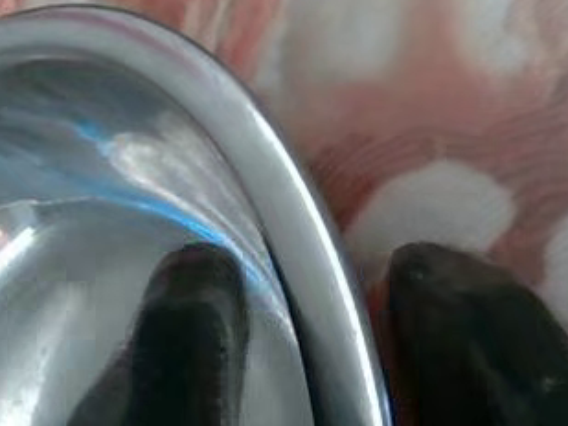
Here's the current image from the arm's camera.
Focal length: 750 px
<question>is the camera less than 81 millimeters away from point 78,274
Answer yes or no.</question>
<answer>no</answer>
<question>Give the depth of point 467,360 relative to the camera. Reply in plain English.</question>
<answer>76 millimeters from the camera.</answer>
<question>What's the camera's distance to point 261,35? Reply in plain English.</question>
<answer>About 154 millimeters.</answer>
